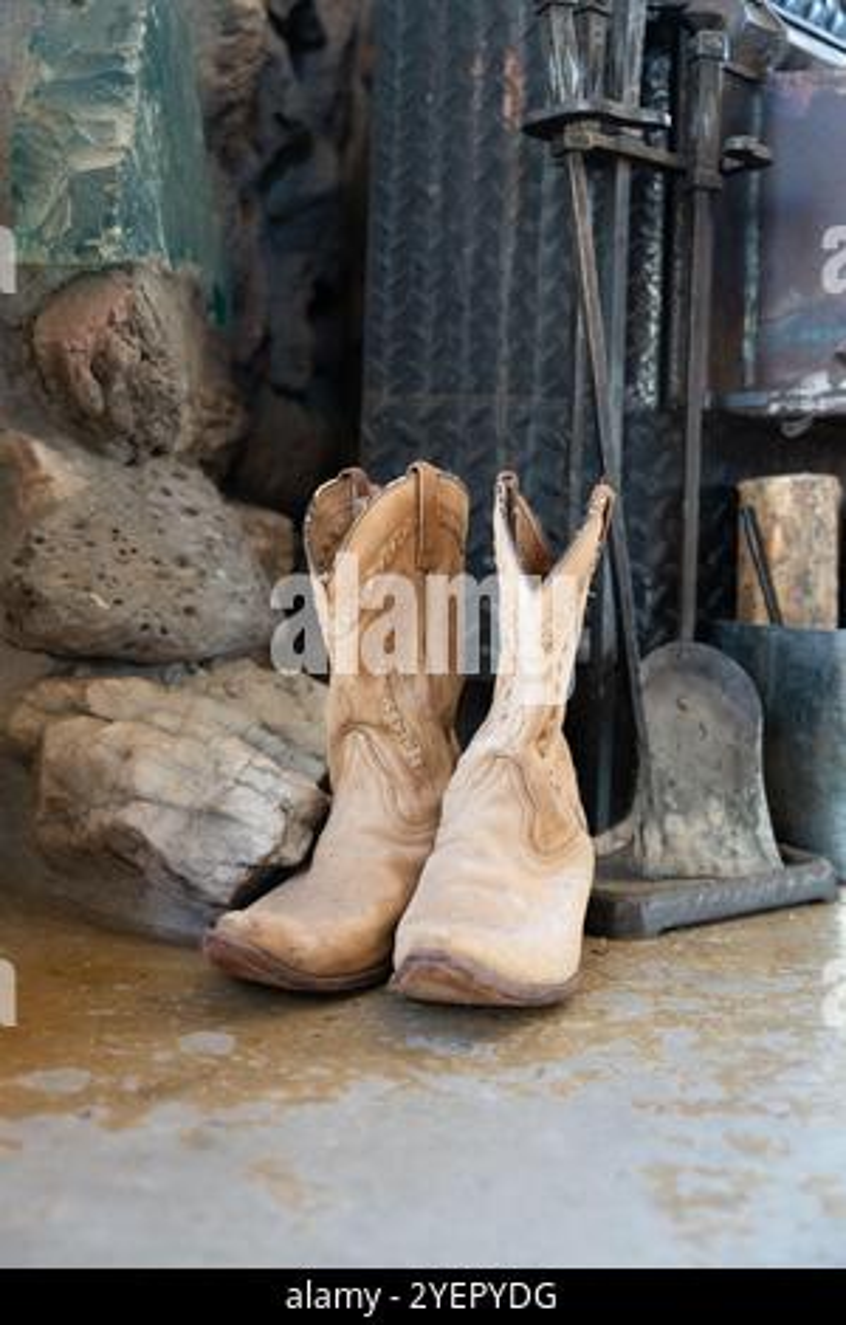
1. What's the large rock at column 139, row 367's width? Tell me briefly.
About 0.16 m.
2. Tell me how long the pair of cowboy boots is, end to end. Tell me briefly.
Somewhere around 0.31 m.
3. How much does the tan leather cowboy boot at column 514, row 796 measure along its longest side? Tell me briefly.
About 0.31 m.
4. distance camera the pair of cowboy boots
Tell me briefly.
Estimated at 1.42 m.
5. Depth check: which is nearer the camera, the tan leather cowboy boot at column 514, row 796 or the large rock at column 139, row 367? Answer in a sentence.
It looks like the tan leather cowboy boot is nearer.
